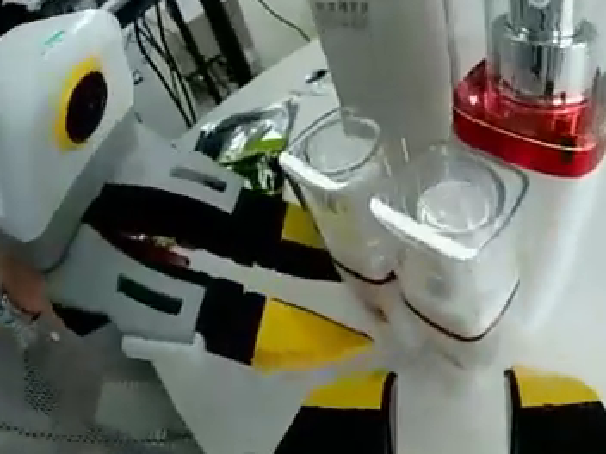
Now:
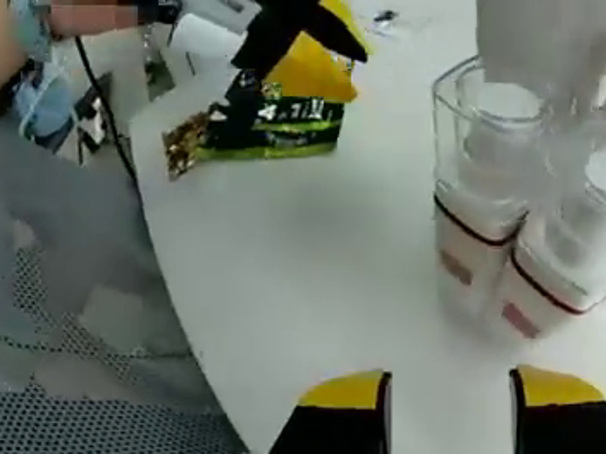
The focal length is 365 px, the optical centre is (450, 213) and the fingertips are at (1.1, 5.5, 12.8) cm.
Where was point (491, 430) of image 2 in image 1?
[468, 451]
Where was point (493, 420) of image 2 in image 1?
[468, 441]
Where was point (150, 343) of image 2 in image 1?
[158, 428]
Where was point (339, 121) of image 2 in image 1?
[280, 189]
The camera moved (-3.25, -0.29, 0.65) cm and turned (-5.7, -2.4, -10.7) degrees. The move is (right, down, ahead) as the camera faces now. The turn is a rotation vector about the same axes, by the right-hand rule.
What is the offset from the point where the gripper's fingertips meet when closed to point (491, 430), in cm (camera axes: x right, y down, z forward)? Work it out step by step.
Match in image 1: (468, 451)
Lens distortion: too large to triangulate
Depth ≈ 14.1 cm
Right of the camera ≈ 1.8 cm
Down from the camera ≈ 9.7 cm
Offset = (right, down, depth) − fingertips = (1.8, 9.7, 14.1) − (1.1, 5.5, 12.8) = (0.7, 4.2, 1.3) cm
Between the fingers? no
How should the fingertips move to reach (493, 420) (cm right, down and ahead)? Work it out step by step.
Match in image 1: (468, 441)
Lens distortion: too large to triangulate
Depth ≈ 14.4 cm
Right of the camera ≈ 1.9 cm
Down from the camera ≈ 9.3 cm
Offset = (right, down, depth) − fingertips = (1.9, 9.3, 14.4) − (1.1, 5.5, 12.8) = (0.8, 3.8, 1.6) cm
Between the fingers? no
